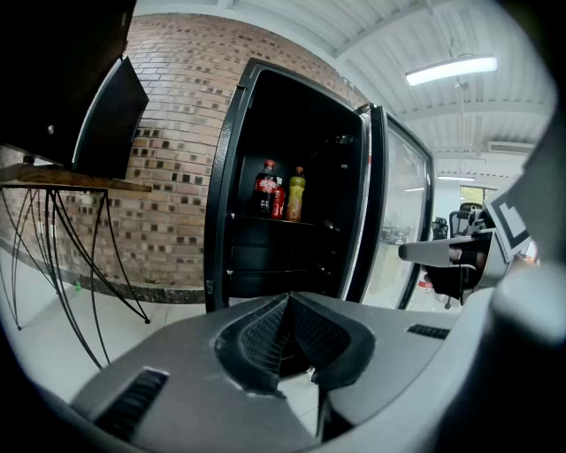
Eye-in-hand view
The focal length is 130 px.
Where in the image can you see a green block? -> green block not visible
